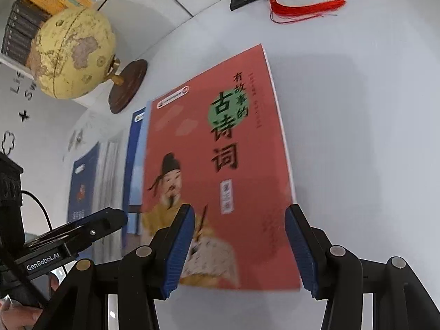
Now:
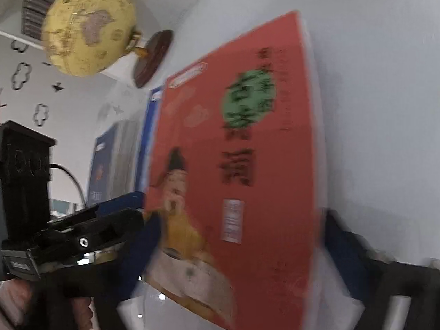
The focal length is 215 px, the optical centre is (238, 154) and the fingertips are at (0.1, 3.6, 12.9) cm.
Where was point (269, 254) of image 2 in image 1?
[259, 213]
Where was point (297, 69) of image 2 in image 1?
[265, 87]
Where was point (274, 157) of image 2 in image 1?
[253, 147]
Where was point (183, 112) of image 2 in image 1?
[174, 126]
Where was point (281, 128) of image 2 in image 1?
[256, 126]
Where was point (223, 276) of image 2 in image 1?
[223, 242]
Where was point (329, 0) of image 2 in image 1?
[286, 34]
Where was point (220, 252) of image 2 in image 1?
[219, 224]
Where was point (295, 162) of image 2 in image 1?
[269, 148]
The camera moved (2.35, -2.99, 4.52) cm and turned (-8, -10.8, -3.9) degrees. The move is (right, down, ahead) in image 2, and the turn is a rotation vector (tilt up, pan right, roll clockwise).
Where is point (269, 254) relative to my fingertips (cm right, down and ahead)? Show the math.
Same point in image 1: (259, 213)
Lens distortion: too large to triangulate
Estimated depth ≈ 10.6 cm
Right of the camera ≈ 1.7 cm
Down from the camera ≈ 5.4 cm
Offset = (right, down, depth) − fingertips = (1.7, 5.4, 10.6) − (0.1, 3.6, 12.9) = (1.6, 1.8, -2.3) cm
Between the fingers? maybe
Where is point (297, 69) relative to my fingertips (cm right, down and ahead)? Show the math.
Same point in image 1: (265, 87)
Lens distortion: too large to triangulate
Estimated depth ≈ 12.2 cm
Right of the camera ≈ 3.7 cm
Down from the camera ≈ -5.3 cm
Offset = (right, down, depth) − fingertips = (3.7, -5.3, 12.2) − (0.1, 3.6, 12.9) = (3.6, -8.9, -0.7) cm
Between the fingers? no
